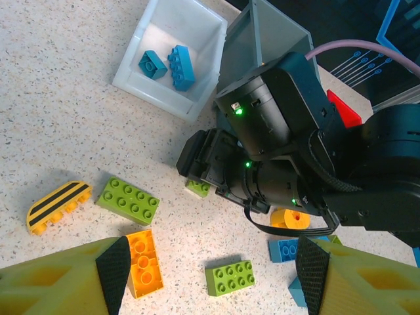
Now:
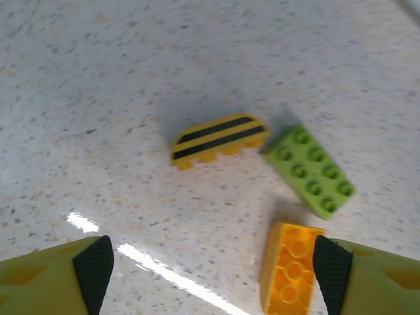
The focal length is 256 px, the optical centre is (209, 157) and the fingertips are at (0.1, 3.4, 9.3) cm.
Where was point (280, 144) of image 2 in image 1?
[103, 192]
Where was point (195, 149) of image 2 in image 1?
[44, 214]
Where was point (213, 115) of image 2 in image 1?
[51, 192]
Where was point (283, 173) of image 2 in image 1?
[113, 208]
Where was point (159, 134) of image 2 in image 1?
[13, 219]
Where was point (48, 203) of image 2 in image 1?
out of view
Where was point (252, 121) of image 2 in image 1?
[78, 184]
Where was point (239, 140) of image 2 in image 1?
[73, 198]
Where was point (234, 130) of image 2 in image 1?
[67, 193]
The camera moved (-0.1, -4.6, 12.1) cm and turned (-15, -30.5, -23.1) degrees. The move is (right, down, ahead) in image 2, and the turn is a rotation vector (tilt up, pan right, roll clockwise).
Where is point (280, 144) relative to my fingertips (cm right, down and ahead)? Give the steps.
Same point in image 1: (103, 192)
Lens distortion: small
Corrected for the turn = (103, 192) rotated by (15, 30.5, 23.1) degrees = (250, 110)
Shift in y = 110 - 144 = -34 px
Pixels from centre = 110 - 157 = -47 px
Depth = (focal length * move down - pixels from centre * move ahead) / shift = (256 * (-4.6) - (-47) * 12.1) / (-34) = (-1177.6 - (-568.7)) / (-34) = -608.9 / (-34) = 17.9 cm
Right of the camera = (x - centre x) * depth / focal length = (280 - 209) * 17.9 / 256 = 5.0 cm
Down from the camera = (y - centre y) * depth / focal length = (144 - 157) * 17.9 / 256 = -0.9 cm
From the fingertips = (right, down, depth) - fingertips = (5.0, -0.9, 17.9) - (0.1, 3.4, 9.3) = (4.9, -4.3, 8.6) cm
If I closed now, would that point be between the fingertips? no
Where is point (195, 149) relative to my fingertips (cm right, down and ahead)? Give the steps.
Same point in image 1: (44, 214)
Lens distortion: small
Corrected for the turn = (44, 214) rotated by (15, 30.5, 23.1) degrees = (201, 110)
Shift in y = 110 - 149 = -39 px
Pixels from centre = 110 - 157 = -47 px
Depth = (focal length * move down - pixels from centre * move ahead) / shift = (256 * (-4.6) - (-47) * 12.1) / (-39) = (-1177.6 - (-568.7)) / (-39) = -608.9 / (-39) = 15.6 cm
Right of the camera = (x - centre x) * depth / focal length = (195 - 209) * 15.6 / 256 = -0.9 cm
Down from the camera = (y - centre y) * depth / focal length = (149 - 157) * 15.6 / 256 = -0.5 cm
From the fingertips = (right, down, depth) - fingertips = (-0.9, -0.5, 15.6) - (0.1, 3.4, 9.3) = (-1.0, -3.9, 6.3) cm
If I closed now, would that point be between the fingertips? no
